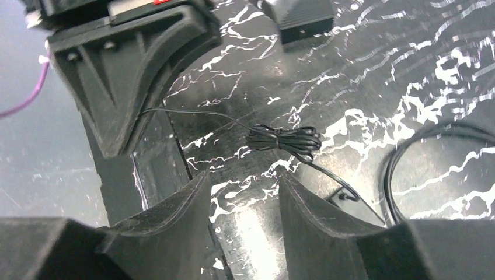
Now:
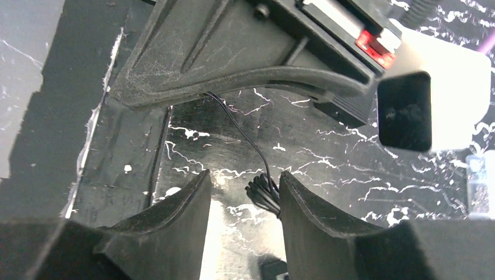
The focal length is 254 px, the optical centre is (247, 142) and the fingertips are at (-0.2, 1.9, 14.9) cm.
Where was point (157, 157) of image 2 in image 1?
[191, 174]
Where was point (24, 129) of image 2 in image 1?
[108, 210]
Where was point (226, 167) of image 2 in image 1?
[240, 145]
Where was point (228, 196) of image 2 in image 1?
[256, 166]
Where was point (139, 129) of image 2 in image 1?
[167, 165]
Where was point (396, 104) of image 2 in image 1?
out of view
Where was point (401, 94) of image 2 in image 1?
out of view
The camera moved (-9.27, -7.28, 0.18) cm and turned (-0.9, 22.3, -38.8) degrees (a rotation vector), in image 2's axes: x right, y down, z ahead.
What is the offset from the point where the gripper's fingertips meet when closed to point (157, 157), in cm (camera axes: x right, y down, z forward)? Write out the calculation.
Match in image 1: (191, 174)
Lens distortion: small
Without the rotation = (191, 174) rotated by (0.9, -22.3, 38.8) degrees = (71, 89)
Disparity in x = 71 - 157 = -86 px
Pixels from centre = 71 - 247 = -176 px
Depth = (focal length × move right - pixels from centre × move ahead) / disparity = (254 × (-9.27) - (-176) × 0.18) / (-86) = (-2354.58 - (-31.68)) / (-86) = -2322.9 / (-86) = 27.0 cm
Right of the camera = (x - centre x) × depth / focal length = (157 - 247) × 27.0 / 254 = -9.6 cm
Down from the camera = (y - centre y) × depth / focal length = (157 - 142) × 27.0 / 254 = 1.6 cm
Offset = (right, down, depth) - fingertips = (-9.6, 1.6, 27.0) - (-0.2, 1.9, 14.9) = (-9.4, -0.3, 12.1) cm
If I closed now, would that point be between the fingertips? no
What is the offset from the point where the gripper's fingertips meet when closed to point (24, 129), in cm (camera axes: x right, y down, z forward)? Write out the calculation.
Match in image 1: (108, 210)
Lens distortion: small
Without the rotation = (108, 210) rotated by (0.9, -22.3, 38.8) degrees = (-77, 47)
Disparity in x = -77 - 24 = -101 px
Pixels from centre = -77 - 247 = -324 px
Depth = (focal length × move right - pixels from centre × move ahead) / disparity = (254 × (-9.27) - (-324) × 0.18) / (-101) = (-2354.58 - (-58.32)) / (-101) = -2296.26 / (-101) = 22.7 cm
Right of the camera ≈ -20.2 cm
Down from the camera ≈ -1.2 cm
Offset = (right, down, depth) - fingertips = (-20.2, -1.2, 22.7) - (-0.2, 1.9, 14.9) = (-20.0, -3.1, 7.8) cm
If I closed now, would that point be between the fingertips? no
